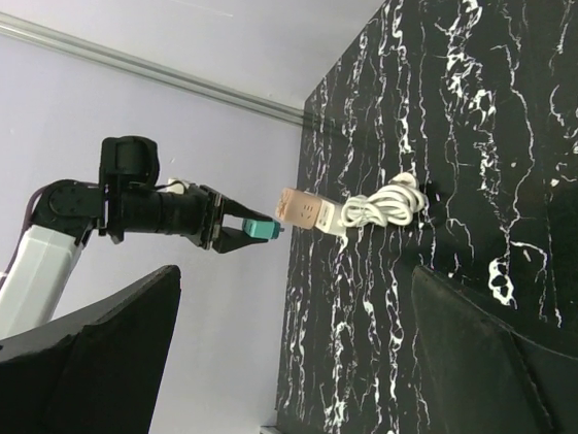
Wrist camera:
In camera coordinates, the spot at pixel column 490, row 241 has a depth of 0.378 m.
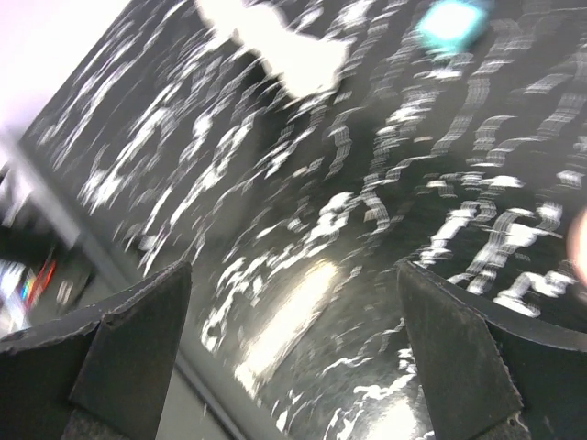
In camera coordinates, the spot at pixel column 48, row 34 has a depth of 0.596 m.
